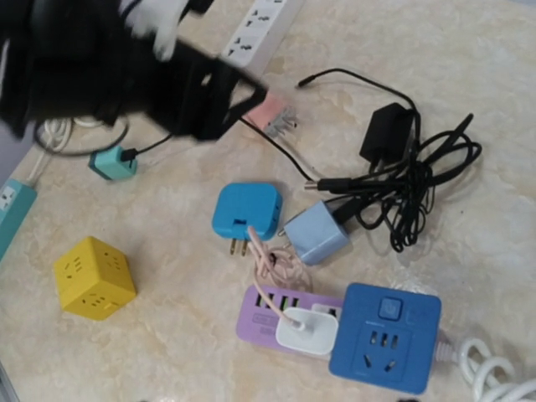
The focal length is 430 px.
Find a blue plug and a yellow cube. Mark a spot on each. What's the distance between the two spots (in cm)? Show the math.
Blue plug: pixel (245, 211), depth ≈ 41.0 cm
Yellow cube: pixel (93, 276), depth ≈ 39.4 cm
Gap across the image ≈ 16.1 cm
Depth gap = 41.0 − 39.4 = 1.6 cm
Total distance = √(gap across the image² + depth gap²) = √(16.1² + 1.6²) = 16.2 cm
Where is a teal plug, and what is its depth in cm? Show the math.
Location: (113, 162)
Edge pixels: (89, 162), (136, 162)
Span in pixels = 136 − 89 = 47 px
True span ≈ 5.9 cm
Distance from the camera = focal length × true span ÷ span in pixels = 430 × 5.9 ÷ 47 = 54.0 cm
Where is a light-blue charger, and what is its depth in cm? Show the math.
Location: (318, 234)
Edge pixels: (300, 213), (329, 255)
Span in pixels = √((329 − 300)² + (255 − 213)²) = 51 px
True span ≈ 4.4 cm
Distance from the camera = focal length × true span ÷ span in pixels = 430 × 4.4 ÷ 51 = 37.1 cm
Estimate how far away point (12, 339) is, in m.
0.489
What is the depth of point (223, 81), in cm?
30.8
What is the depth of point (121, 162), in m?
0.500
